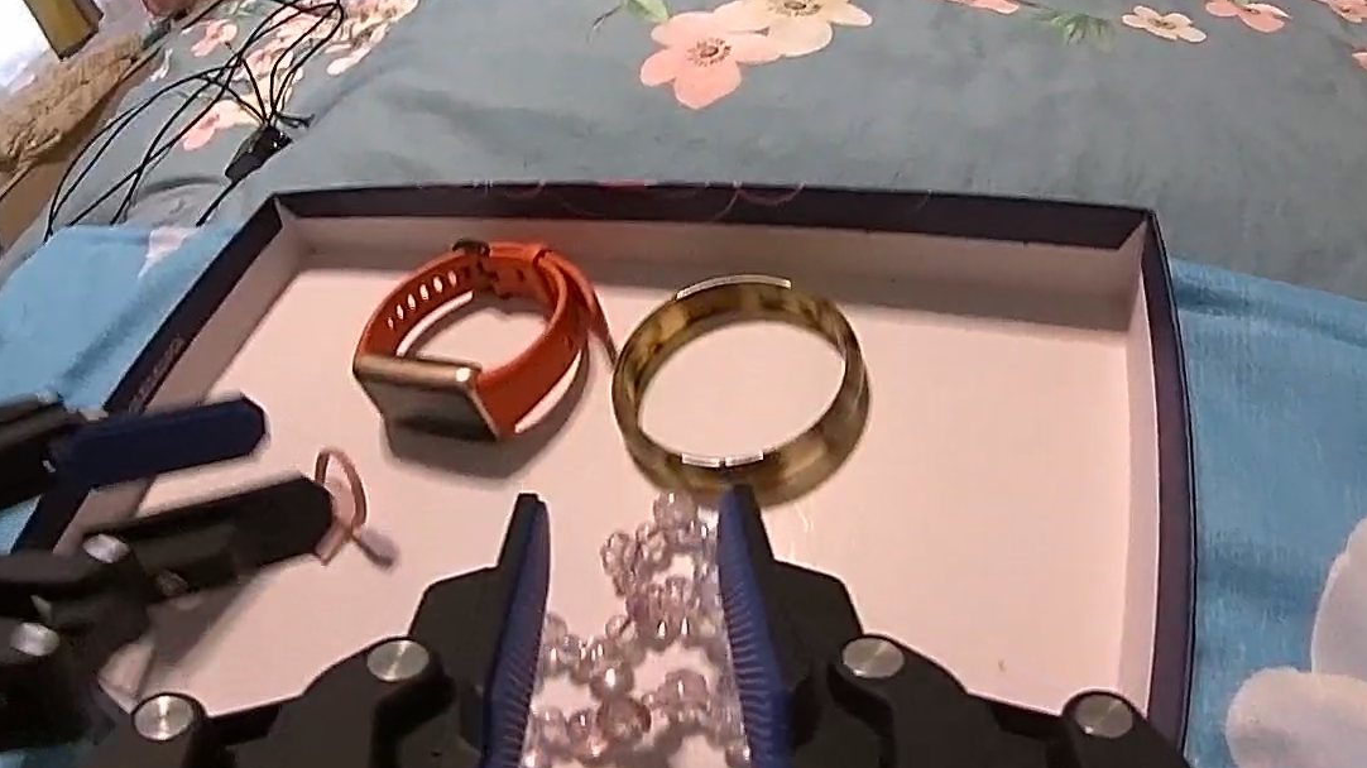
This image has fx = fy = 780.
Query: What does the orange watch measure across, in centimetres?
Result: 6.8
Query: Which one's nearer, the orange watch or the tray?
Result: tray
